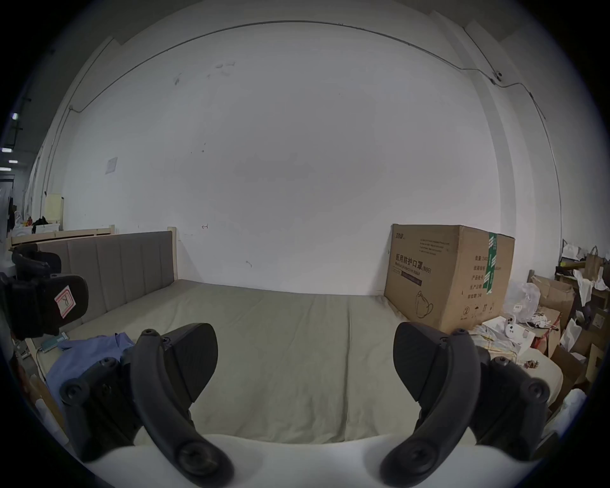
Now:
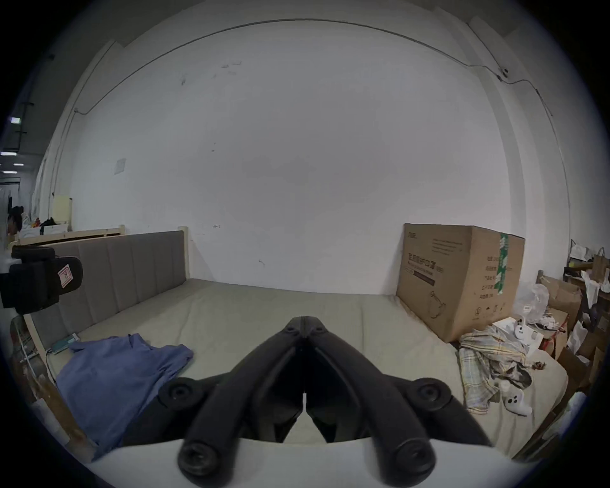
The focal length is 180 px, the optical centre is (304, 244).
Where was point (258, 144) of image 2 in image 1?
[247, 145]
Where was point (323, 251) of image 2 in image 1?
[310, 252]
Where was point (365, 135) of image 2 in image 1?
[353, 137]
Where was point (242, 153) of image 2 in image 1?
[231, 154]
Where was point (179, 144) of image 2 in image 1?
[169, 144]
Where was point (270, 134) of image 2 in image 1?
[259, 135]
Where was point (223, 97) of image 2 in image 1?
[214, 98]
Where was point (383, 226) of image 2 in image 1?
[370, 227]
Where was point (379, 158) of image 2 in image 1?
[367, 159]
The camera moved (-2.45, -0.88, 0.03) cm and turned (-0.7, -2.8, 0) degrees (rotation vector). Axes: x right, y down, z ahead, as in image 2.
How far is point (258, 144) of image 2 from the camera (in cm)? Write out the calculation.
Same point in image 1: (247, 145)
Lens distortion: too large to triangulate
Depth by eye ≈ 105.5 cm
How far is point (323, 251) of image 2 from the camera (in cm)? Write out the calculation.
Same point in image 1: (310, 252)
Lens distortion: small
With the camera's turn undone = (310, 252) rotated by (0.7, 2.8, 0) degrees = (319, 250)
Disparity in x = 319 − 323 = -4 px, too small to triangulate
Depth by eye ≈ 111.8 cm
